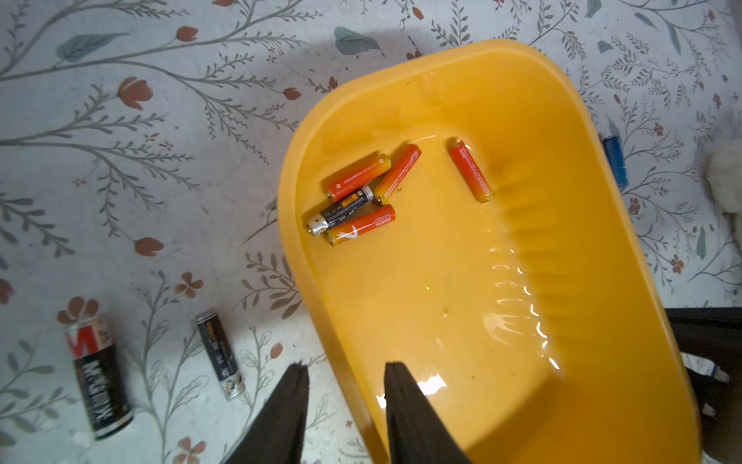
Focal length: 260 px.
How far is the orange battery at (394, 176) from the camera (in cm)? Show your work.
Real size: about 4.4 cm
Edges: (376, 203), (415, 145)
Size in the image = sqrt((415 - 376)^2 + (203 - 145)^2) = 70 px
Distance from the camera = focal length * real size / size in the image = 260 * 4.4 / 70 = 16.3 cm
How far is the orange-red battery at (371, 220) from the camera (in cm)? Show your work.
Real size: about 4.2 cm
Edges: (329, 239), (394, 211)
Size in the image = sqrt((394 - 329)^2 + (239 - 211)^2) = 71 px
Distance from the camera = focal length * real size / size in the image = 260 * 4.2 / 71 = 15.4 cm
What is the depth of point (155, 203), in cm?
13.4
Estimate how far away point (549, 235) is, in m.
0.162
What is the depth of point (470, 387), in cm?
16.7
